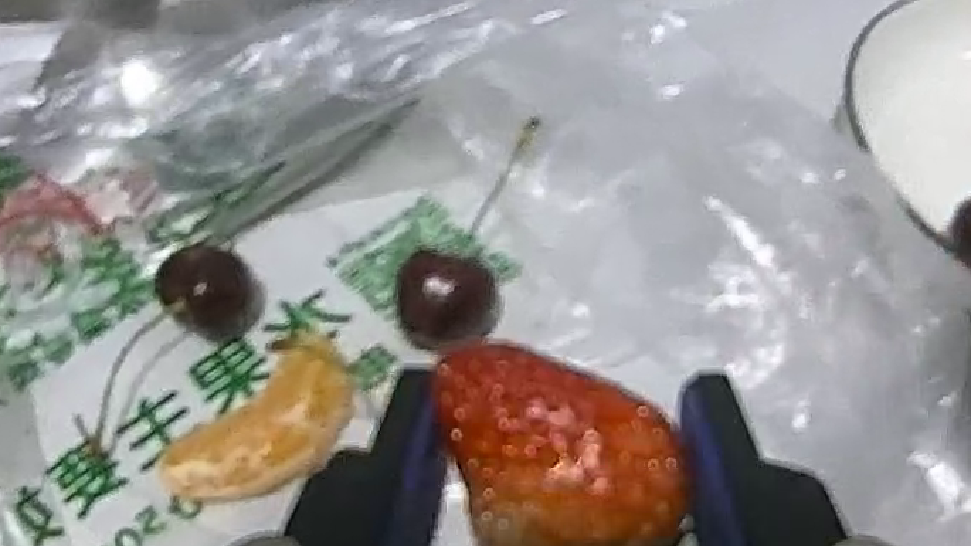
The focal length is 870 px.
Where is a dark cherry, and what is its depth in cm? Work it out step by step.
Pixel: (448, 298)
Edges: (397, 299), (498, 299)
Size in the image = 498 - 397 = 101 px
Actual size ~ 2.7 cm
Distance from the camera = focal length * actual size / size in the image = 870 * 2.7 / 101 = 23.3 cm
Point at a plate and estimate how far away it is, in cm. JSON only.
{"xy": [960, 81], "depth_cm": 30.8}
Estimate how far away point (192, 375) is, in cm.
22.8
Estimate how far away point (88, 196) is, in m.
0.234
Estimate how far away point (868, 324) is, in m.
0.201
